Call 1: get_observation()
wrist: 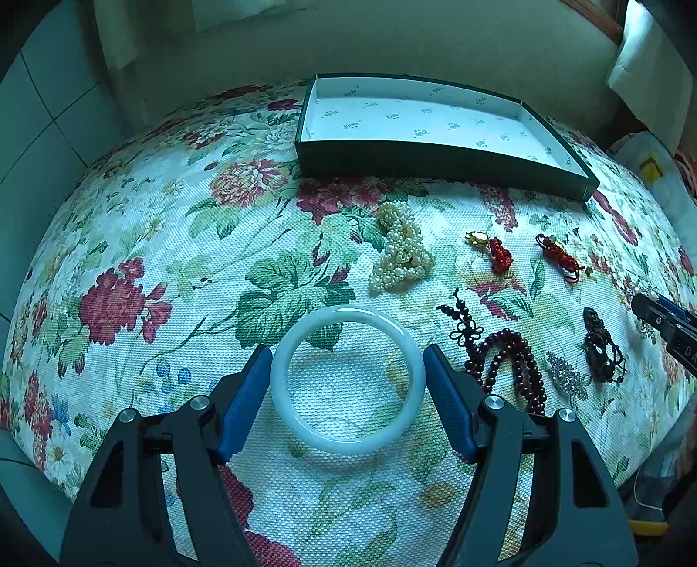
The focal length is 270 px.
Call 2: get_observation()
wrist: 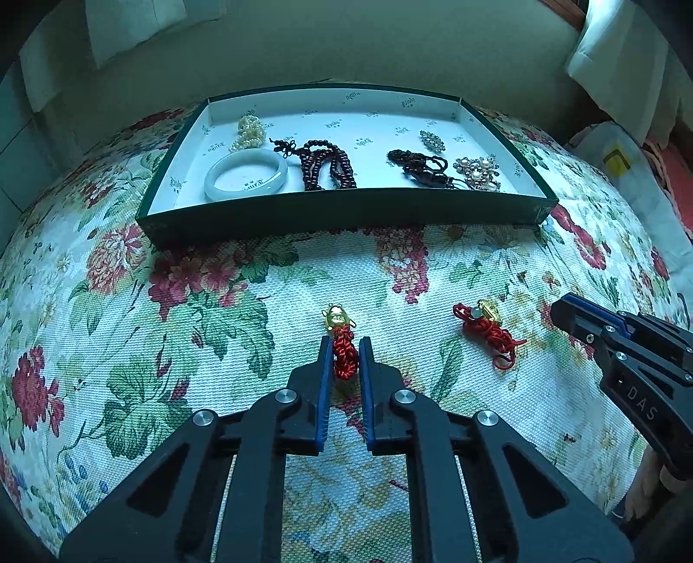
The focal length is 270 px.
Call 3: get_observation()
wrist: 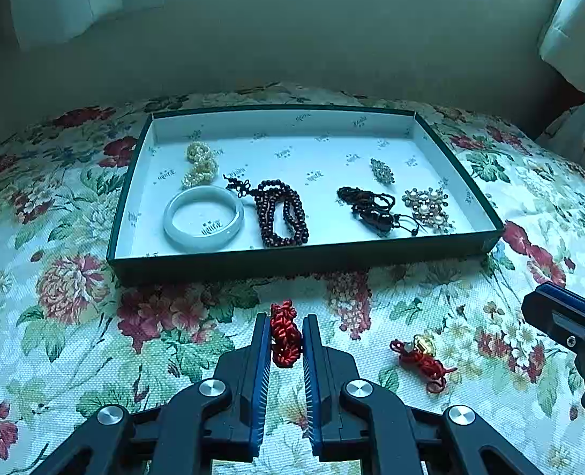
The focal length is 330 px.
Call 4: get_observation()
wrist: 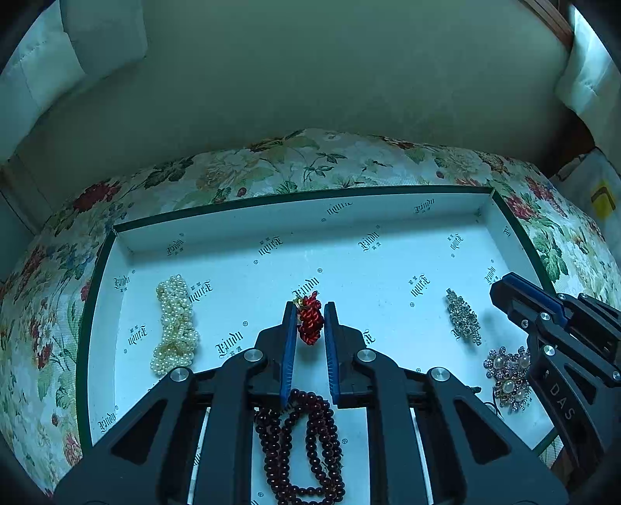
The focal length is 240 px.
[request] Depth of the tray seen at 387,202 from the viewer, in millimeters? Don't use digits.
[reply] one hundred sixty-six millimetres
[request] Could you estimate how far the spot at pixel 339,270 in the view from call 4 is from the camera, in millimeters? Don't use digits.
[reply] one hundred fifty-nine millimetres
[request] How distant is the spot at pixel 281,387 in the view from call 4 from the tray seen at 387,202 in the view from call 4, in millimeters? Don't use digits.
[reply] one hundred forty-four millimetres
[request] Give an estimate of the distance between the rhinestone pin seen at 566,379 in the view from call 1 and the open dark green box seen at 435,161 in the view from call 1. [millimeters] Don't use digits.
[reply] one hundred eighty-nine millimetres
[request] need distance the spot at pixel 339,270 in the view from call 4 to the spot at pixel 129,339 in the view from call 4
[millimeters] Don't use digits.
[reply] one hundred sixty millimetres
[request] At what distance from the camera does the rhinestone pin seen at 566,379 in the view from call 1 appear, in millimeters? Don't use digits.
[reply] one hundred eighteen millimetres
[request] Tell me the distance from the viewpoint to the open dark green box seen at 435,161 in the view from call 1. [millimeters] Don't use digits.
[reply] one hundred ninety-five millimetres
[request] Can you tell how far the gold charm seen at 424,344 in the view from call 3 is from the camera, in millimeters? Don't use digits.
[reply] two hundred eleven millimetres
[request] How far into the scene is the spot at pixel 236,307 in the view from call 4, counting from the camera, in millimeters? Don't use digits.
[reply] one hundred forty-three millimetres
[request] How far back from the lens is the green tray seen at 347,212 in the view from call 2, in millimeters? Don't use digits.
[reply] one hundred sixty-two millimetres
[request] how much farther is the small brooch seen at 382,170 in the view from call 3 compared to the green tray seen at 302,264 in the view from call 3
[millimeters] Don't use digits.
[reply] ninety-four millimetres
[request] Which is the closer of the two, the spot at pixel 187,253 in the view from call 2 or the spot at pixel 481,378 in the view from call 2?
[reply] the spot at pixel 481,378 in the view from call 2
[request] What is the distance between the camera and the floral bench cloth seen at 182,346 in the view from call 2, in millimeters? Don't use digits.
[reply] one hundred twenty-six millimetres
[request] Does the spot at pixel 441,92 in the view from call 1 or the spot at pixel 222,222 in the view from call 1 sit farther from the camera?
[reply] the spot at pixel 441,92 in the view from call 1
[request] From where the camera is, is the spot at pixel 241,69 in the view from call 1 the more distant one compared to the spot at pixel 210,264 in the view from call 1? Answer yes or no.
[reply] yes
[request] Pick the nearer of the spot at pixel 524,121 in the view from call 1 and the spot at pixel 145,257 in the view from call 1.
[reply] the spot at pixel 145,257 in the view from call 1
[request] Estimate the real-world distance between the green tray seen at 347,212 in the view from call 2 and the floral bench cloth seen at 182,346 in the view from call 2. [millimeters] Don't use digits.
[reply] one hundred twenty-six millimetres
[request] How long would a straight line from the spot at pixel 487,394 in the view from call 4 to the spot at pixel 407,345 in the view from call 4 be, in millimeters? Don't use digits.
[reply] seventy-four millimetres
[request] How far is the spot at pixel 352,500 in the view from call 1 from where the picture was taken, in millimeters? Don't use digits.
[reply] ninety-eight millimetres
